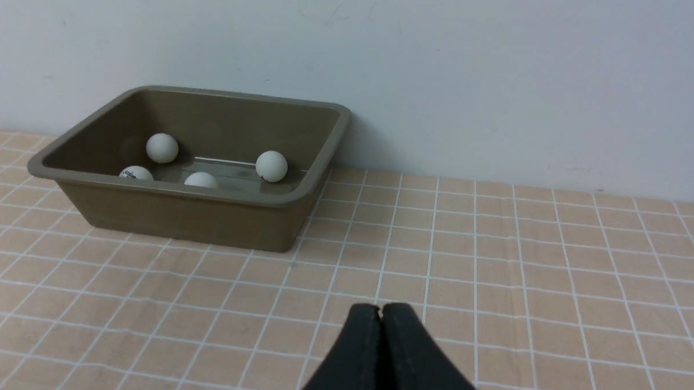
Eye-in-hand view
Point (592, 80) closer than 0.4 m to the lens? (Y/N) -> N
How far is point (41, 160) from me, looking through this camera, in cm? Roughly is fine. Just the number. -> 56
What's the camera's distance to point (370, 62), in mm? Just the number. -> 630
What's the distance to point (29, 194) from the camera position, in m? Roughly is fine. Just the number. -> 0.67
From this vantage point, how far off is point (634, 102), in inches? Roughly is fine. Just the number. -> 23
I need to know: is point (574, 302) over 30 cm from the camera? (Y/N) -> Y
